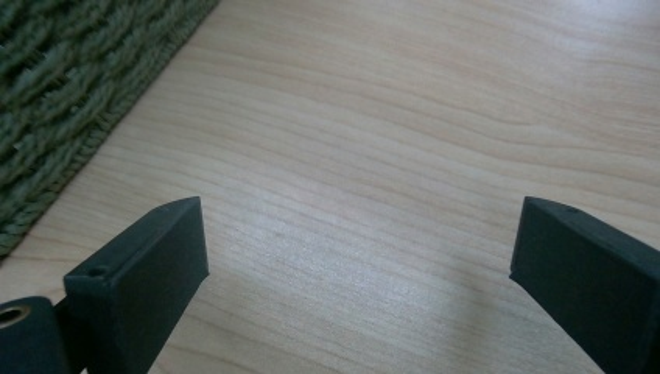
Camera distance of the spot at column 561, row 111? Report lengths in centimetres. Return JSON. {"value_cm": 14.4}
Give me the range from the camera to the spot at column 294, row 189. Report lengths in centimetres. Return JSON. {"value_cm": 12.7}
distance camera the spot at column 95, row 217
Report lengths in centimetres. Return JSON. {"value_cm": 12.2}
I'm wondering how far the spot at column 396, row 267 is from the spot at column 561, row 111. Report lengths in centimetres. Return JSON. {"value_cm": 10.2}
